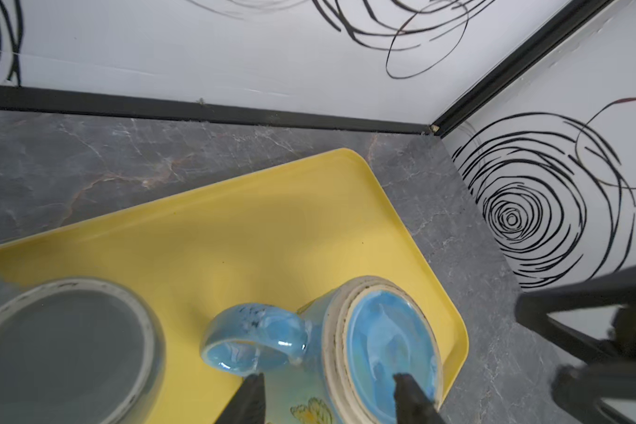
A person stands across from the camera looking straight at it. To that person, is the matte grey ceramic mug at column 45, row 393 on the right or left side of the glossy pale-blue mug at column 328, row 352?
Right
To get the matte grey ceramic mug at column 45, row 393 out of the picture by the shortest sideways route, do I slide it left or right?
Left
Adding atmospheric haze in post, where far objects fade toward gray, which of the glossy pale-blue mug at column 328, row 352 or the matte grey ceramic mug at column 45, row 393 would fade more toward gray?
The glossy pale-blue mug
